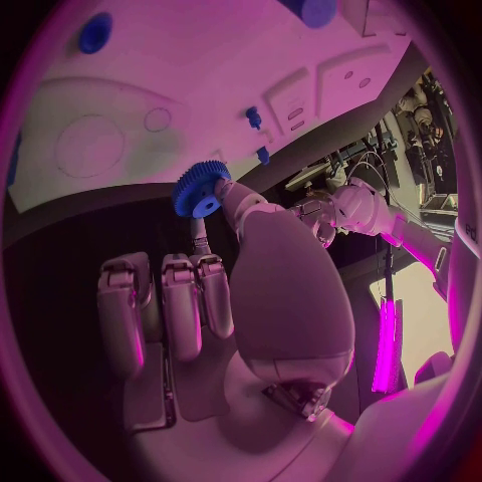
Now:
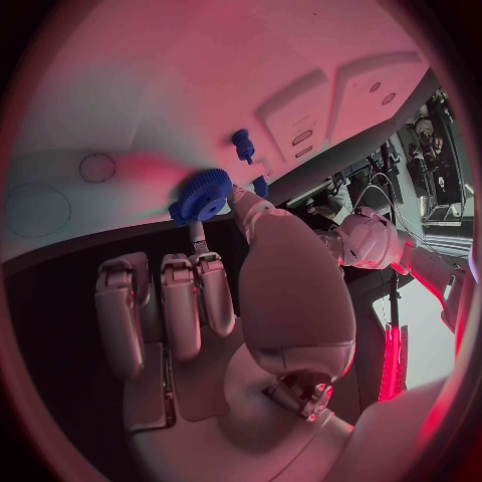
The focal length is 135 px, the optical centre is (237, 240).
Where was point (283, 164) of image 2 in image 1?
[282, 136]
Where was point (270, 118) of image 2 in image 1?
[272, 100]
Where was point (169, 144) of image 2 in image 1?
[207, 111]
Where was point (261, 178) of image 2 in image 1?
[264, 148]
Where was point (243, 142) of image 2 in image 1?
[253, 115]
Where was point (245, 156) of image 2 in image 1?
[255, 124]
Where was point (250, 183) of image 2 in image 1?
[254, 152]
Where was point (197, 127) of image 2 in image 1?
[226, 102]
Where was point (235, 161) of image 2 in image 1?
[247, 128]
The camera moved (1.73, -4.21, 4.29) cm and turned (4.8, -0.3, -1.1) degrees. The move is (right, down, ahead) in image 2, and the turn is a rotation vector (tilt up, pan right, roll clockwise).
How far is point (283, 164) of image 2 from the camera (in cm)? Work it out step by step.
In image 1: (282, 136)
Lens distortion: too large to triangulate
Depth ≈ 18.8 cm
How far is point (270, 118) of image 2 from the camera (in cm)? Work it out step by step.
In image 1: (272, 100)
Lens distortion: too large to triangulate
Depth ≈ 8.0 cm
